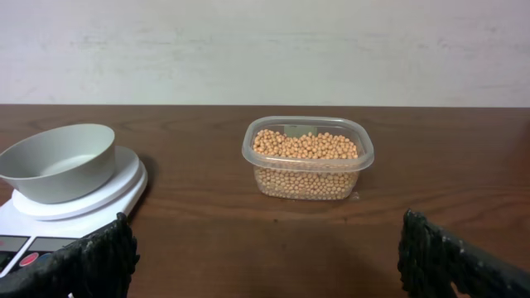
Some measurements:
approach-axis distance from fingertips to the scale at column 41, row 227: 155 mm.
the scale sideways distance from gripper: Left by 242 mm.
